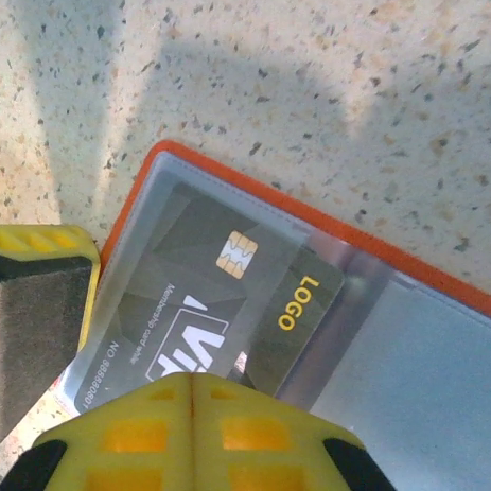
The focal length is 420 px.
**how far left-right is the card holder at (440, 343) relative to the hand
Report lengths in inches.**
My estimate is 2 inches right.

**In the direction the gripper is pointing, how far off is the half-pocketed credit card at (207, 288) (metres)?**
Roughly 0.04 metres ahead of the tips.

